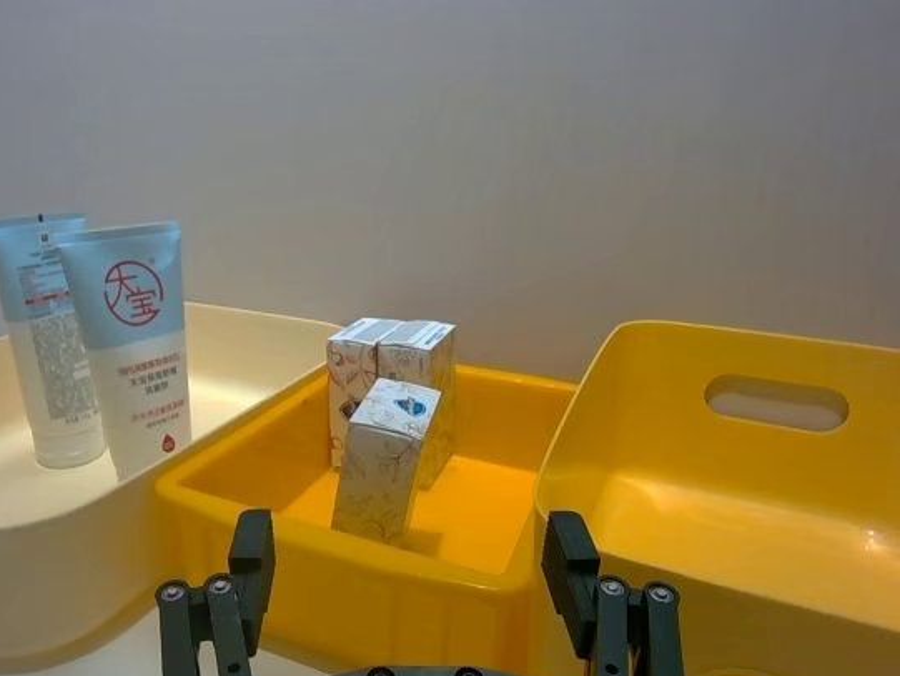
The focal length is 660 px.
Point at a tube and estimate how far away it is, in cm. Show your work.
Location: (32, 290)
Edge pixels: (34, 217), (54, 466)
Size in pixels = sqrt((54 - 34)**2 + (466 - 217)**2) = 250 px
Actual size ~ 17.3 cm
Depth = focal length * actual size / size in pixels = 660 * 17.3 / 250 = 45.7 cm
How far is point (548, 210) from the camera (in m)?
0.44
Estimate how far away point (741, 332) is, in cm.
41.2
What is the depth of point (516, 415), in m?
0.47
